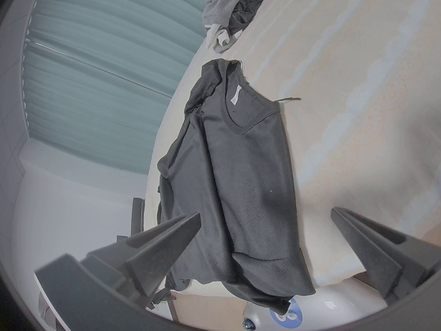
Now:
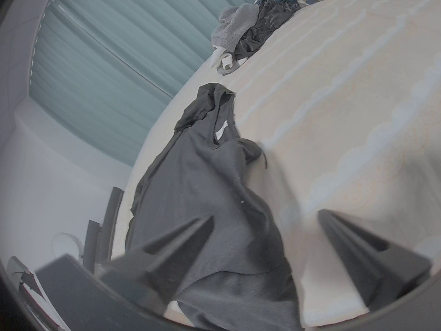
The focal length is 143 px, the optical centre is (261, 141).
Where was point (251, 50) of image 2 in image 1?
[245, 22]
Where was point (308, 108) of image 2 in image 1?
[321, 45]
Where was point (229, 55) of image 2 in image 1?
[224, 31]
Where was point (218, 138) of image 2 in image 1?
[235, 103]
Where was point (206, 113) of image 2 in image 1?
[214, 87]
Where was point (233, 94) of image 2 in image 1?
[239, 62]
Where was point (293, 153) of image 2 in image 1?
[320, 82]
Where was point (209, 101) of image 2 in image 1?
[216, 73]
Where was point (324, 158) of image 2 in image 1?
[352, 77]
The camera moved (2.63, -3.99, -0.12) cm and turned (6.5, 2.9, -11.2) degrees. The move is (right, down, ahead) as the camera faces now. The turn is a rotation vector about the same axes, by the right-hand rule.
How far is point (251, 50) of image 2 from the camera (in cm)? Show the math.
In image 1: (245, 22)
Lens distortion: too large to triangulate
Estimated depth: about 34.3 cm
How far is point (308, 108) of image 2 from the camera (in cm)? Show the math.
In image 1: (321, 45)
Lens distortion: too large to triangulate
Estimated depth: about 14.5 cm
